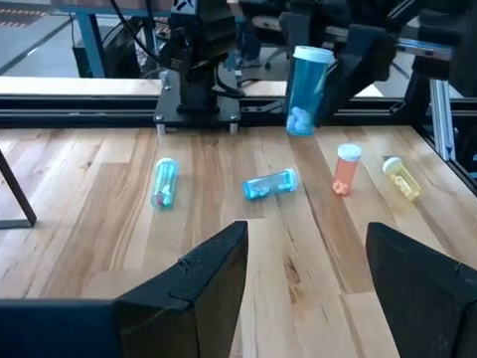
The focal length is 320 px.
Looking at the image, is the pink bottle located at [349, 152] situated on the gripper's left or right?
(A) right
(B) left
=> A
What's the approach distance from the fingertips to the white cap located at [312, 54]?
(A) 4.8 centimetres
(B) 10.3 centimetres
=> B
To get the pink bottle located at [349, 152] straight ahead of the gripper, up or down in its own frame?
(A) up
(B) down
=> B
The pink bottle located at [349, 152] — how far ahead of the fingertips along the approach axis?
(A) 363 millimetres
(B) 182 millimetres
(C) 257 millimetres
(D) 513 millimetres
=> C
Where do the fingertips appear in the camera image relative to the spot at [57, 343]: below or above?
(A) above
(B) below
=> A
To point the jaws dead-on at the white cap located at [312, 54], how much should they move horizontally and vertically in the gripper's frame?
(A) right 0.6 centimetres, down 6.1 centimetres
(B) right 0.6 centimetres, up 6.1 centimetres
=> B
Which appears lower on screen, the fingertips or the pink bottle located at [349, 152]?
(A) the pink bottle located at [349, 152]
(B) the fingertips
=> B
